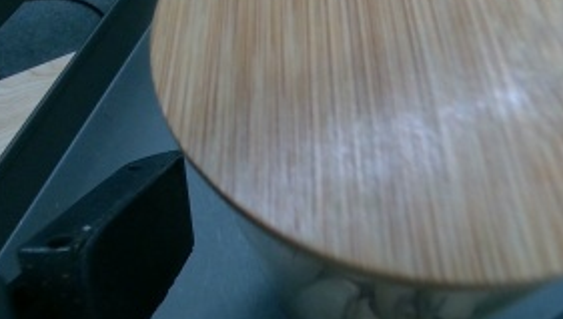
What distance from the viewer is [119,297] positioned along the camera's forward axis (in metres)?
0.070

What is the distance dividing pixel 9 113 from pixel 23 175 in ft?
0.748

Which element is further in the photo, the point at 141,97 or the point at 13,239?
the point at 141,97

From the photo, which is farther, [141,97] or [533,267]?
[141,97]

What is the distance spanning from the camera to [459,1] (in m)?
0.054

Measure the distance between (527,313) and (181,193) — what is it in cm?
9.7

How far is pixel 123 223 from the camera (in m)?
0.070

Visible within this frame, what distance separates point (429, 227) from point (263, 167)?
1.7 centimetres

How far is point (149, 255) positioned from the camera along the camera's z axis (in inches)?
3.05

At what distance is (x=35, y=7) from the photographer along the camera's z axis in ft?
4.902

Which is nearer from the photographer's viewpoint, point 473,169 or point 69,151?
point 473,169

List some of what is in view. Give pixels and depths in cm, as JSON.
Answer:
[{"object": "round bamboo lid", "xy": [441, 77], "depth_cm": 4.8}]

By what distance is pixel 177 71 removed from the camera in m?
0.051

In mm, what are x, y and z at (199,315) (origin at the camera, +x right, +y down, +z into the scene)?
(-22, 43, 125)

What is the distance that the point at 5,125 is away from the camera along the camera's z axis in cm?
33.0

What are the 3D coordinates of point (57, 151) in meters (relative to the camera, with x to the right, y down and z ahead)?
(-0.073, -0.003, 0.153)

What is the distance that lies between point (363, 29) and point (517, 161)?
2.4cm

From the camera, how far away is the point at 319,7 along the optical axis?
0.180 feet
